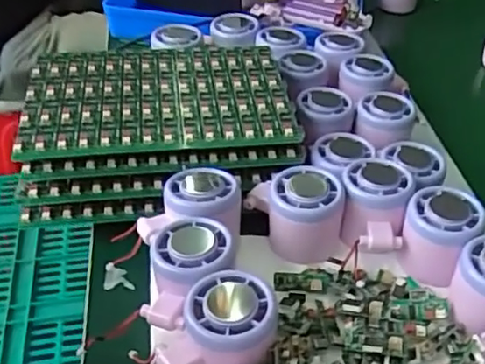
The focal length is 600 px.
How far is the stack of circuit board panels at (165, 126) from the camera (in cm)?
53.2
